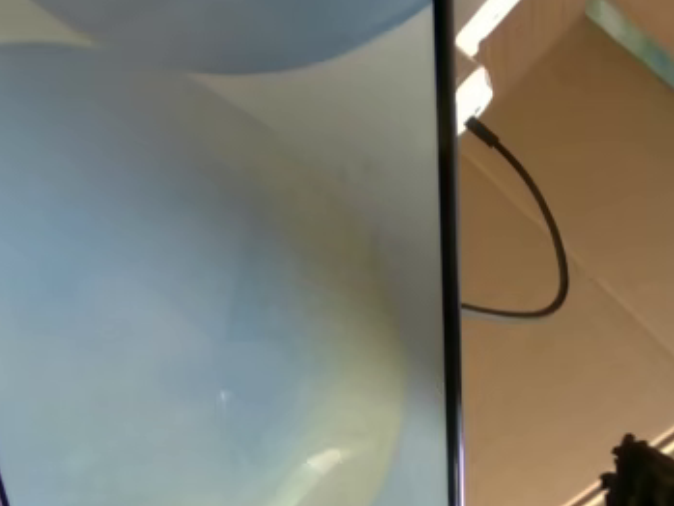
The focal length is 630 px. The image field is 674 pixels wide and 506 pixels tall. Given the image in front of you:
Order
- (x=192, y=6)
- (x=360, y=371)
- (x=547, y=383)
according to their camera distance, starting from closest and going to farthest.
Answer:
(x=192, y=6) → (x=360, y=371) → (x=547, y=383)

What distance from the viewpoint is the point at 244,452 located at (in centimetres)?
9.3

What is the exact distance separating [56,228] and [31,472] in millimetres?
40

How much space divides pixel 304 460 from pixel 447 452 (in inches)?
0.85

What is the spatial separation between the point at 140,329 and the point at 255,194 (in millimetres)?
25

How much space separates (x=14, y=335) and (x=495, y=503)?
86.7 cm

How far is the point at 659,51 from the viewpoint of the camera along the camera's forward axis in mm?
727

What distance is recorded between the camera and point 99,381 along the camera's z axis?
8.6 cm

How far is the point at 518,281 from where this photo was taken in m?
0.827

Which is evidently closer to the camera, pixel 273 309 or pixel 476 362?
pixel 273 309

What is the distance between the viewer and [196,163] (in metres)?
0.076

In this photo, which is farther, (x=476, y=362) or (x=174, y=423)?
(x=476, y=362)

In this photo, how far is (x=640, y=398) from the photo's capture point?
793mm

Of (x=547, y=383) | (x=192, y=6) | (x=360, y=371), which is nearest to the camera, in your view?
(x=192, y=6)

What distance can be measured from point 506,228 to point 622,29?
266mm

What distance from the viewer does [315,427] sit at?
92 millimetres

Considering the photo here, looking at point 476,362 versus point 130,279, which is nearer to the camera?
point 130,279

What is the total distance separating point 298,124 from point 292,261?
0.018 m

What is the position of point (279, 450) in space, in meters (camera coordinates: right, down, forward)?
(-0.009, 0.030, 0.093)

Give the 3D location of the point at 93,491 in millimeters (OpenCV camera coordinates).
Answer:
(-37, 37, 93)

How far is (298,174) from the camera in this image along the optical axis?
0.078 m

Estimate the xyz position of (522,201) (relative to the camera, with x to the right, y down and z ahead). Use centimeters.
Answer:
(23.3, -6.5, 82.2)

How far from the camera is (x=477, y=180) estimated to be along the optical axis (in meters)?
0.835
